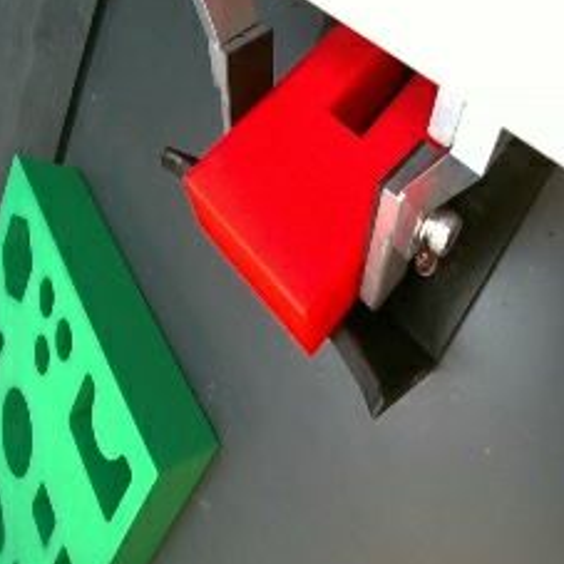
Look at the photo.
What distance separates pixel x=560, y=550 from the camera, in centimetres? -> 15.0 cm
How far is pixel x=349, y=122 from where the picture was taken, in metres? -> 0.158 m
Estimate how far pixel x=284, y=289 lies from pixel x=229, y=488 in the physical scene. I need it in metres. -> 0.161 m
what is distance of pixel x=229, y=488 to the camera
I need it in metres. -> 0.243 m
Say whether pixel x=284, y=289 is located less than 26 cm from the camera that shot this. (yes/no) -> yes
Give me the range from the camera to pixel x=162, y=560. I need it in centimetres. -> 27.8 cm
